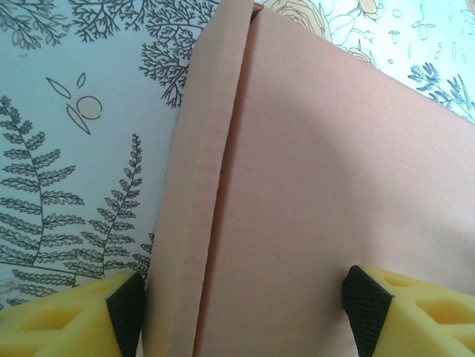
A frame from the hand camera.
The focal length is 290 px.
Required end-effector translation to the paper box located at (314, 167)? Answer: right: 0.8 in / up: 1.5 in / forward: 0.3 in
